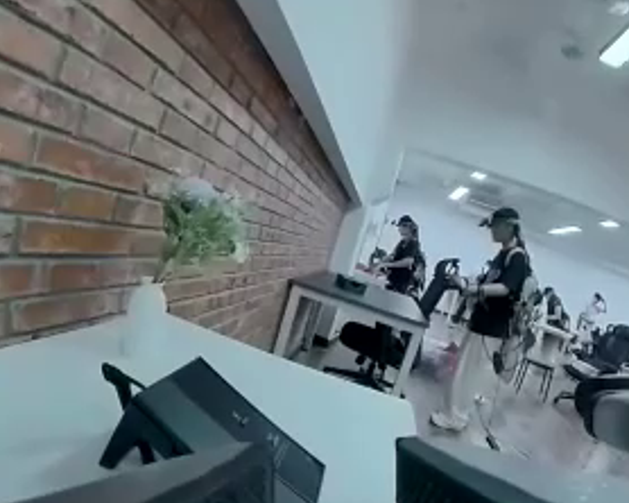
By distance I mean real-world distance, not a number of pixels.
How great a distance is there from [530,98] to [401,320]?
2.570 metres

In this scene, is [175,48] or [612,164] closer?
[175,48]

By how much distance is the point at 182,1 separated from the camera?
546mm

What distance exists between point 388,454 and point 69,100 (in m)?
0.686

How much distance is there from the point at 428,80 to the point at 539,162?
1.294m

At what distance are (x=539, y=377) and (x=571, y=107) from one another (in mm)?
3342

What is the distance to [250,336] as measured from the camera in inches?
61.09

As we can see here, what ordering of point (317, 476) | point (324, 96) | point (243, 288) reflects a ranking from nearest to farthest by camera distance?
point (317, 476)
point (324, 96)
point (243, 288)

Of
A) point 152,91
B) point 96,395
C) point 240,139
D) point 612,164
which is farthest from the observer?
point 612,164

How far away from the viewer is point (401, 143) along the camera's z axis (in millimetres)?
3125

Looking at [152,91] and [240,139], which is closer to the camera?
[152,91]

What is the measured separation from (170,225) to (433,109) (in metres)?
3.090

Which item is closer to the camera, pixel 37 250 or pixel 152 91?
pixel 37 250

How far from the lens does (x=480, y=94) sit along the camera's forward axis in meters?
2.872

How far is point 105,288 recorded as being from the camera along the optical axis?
0.593 m

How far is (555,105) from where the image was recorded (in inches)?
105.77

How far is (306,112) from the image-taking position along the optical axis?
1.204 m

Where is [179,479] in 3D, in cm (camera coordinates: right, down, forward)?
(-3.3, 5.3, 6.9)

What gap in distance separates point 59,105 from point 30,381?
0.371 m

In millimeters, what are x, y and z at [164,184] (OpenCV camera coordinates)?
(-314, -141, 688)

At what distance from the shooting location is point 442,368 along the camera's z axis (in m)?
3.526

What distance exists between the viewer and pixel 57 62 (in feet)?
1.237

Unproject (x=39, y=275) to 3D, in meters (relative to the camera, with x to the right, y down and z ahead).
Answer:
(-0.416, 0.030, 0.446)
